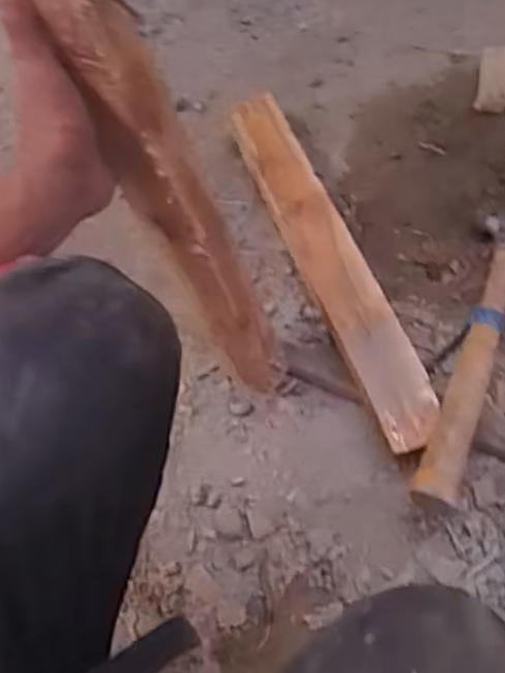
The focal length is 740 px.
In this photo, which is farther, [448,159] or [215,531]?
[448,159]

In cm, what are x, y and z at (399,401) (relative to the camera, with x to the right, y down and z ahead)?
(13.0, 5.7, 64.4)

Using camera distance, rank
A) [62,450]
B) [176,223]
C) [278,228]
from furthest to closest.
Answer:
[278,228] > [176,223] > [62,450]

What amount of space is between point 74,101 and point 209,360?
1.127 feet

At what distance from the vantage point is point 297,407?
2.357 feet

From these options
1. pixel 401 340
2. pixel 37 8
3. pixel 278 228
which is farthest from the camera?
pixel 278 228

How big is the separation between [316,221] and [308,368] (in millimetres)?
149

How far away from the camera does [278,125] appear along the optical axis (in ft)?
2.650

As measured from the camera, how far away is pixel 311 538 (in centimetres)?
66.0

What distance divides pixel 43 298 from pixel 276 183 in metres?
0.467

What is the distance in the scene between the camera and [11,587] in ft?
1.187

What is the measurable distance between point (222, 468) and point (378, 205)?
32.0 centimetres

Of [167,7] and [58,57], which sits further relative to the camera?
[167,7]

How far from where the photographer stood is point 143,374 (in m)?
0.386

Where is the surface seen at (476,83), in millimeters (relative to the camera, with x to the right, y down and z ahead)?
(265, -300, 829)

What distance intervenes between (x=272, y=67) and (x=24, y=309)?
0.638 metres

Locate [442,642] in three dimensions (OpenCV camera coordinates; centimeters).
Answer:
(6.8, 10.8, 26.8)

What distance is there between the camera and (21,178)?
17.59 inches

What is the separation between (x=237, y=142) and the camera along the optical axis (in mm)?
840

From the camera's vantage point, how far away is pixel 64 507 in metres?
0.365

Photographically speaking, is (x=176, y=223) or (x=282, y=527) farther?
(x=282, y=527)

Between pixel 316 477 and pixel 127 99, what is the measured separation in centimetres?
38.3

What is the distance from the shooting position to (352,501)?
2.187ft
